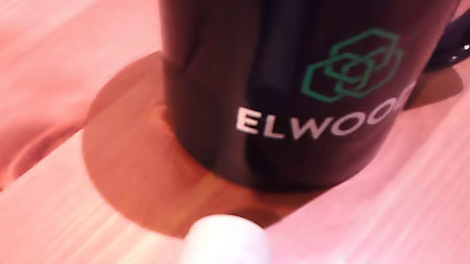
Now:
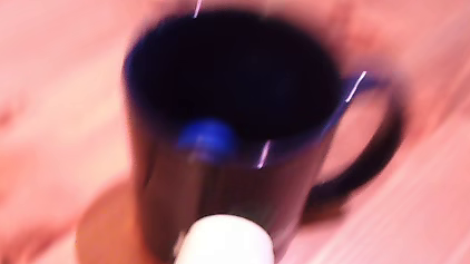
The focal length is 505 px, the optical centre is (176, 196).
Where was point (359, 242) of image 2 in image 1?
out of view
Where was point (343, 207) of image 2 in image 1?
[459, 74]
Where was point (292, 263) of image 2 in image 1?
[399, 150]
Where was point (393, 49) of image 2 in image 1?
out of view
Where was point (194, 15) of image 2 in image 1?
out of view
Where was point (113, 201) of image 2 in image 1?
[131, 87]
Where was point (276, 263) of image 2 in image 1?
[379, 150]
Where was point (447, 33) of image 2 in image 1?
out of view
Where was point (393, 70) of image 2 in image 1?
out of view
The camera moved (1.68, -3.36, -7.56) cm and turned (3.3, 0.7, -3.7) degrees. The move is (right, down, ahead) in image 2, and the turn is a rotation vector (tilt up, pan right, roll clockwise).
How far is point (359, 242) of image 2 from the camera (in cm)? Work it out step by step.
Same point in image 1: out of view, so can't triangulate
Depth ~ 25.6 cm
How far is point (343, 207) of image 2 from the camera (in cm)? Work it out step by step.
Same point in image 1: (459, 74)
Lens distortion: small
With the camera's turn undone = (459, 74) rotated by (-3.3, -0.7, 3.7) degrees = (454, 123)
Parallax in x = 454 - 343 = 111 px
Pixels from centre = 454 - 176 = 278 px
Depth = (focal length * move right - pixels from centre * move ahead) / parallax = (505 * 1.68 - 278 * (-7.56)) / 111 = (848.4 - (-2101.68)) / 111 = 2950.08 / 111 = 26.6 cm
